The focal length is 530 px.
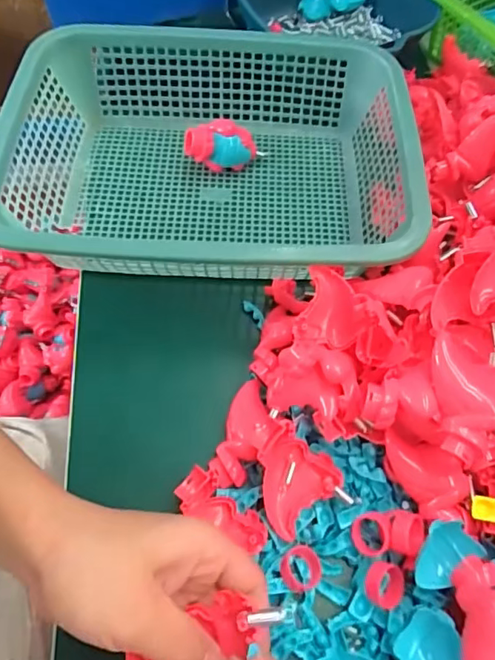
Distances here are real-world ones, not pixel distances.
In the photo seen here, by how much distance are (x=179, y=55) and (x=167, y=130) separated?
0.08 metres

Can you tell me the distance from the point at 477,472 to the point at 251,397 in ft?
0.55

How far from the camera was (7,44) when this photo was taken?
1145 millimetres

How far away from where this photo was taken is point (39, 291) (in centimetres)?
96.4

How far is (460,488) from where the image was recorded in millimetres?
357

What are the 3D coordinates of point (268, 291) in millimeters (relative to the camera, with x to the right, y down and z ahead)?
(18, -34, 453)

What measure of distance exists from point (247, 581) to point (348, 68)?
462mm

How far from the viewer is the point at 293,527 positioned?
1.213 ft

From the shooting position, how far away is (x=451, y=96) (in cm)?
55.1

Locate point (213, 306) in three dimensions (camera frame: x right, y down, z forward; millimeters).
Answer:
(-29, -22, 467)

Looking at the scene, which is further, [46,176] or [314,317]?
[46,176]

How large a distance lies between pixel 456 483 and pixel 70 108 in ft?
1.55

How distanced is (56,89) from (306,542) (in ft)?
1.47

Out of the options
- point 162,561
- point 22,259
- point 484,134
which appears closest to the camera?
point 162,561

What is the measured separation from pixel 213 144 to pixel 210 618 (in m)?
0.39

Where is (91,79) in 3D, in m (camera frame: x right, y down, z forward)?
(-0.157, -0.252, 0.521)

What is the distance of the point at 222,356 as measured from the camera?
18.15 inches

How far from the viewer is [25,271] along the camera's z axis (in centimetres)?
99.4

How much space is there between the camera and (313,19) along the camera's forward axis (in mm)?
620

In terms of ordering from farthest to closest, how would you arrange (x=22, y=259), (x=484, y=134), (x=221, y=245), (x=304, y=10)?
(x=22, y=259) → (x=304, y=10) → (x=484, y=134) → (x=221, y=245)

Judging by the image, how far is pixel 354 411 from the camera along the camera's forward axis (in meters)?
0.37

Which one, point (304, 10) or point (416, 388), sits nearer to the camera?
point (416, 388)

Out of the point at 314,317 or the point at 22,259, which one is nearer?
the point at 314,317
